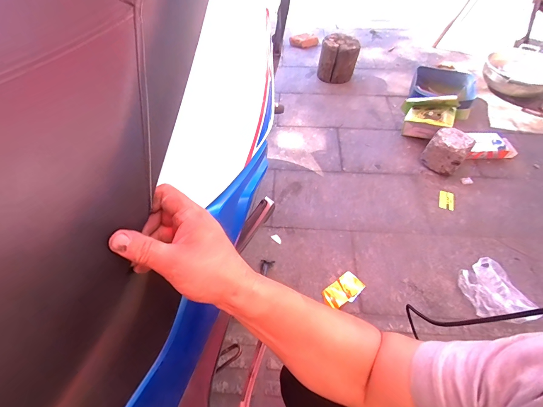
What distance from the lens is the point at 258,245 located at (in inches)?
39.86

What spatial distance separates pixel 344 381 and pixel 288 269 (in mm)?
623

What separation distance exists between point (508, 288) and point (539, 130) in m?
1.251

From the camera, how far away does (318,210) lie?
112.8 centimetres

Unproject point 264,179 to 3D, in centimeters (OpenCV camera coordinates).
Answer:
(-3.0, -10.6, 121.2)

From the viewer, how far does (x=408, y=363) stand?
0.304 meters

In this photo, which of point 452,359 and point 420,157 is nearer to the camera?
point 452,359

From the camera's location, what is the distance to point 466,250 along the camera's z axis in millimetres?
1041

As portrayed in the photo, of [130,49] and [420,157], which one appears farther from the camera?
[420,157]

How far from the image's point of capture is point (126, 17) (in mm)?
246

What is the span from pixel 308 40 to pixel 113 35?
205.9 centimetres

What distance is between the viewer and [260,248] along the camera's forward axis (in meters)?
1.010

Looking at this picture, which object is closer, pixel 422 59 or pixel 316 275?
pixel 316 275

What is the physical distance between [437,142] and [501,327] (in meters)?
0.728

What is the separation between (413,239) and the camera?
1065mm

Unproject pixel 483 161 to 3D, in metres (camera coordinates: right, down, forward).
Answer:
(1.023, -0.205, 1.336)

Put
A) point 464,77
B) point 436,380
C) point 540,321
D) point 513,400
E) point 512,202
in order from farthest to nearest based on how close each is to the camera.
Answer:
point 464,77
point 512,202
point 540,321
point 436,380
point 513,400

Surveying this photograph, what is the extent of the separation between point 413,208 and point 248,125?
0.963 meters

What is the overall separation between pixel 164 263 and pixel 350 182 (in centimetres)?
106.7

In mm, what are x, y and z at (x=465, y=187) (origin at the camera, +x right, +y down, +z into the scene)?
(859, -73, 1230)

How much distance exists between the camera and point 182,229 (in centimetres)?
27.8

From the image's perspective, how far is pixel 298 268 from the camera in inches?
38.09

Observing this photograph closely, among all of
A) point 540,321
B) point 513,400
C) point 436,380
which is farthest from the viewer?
point 540,321
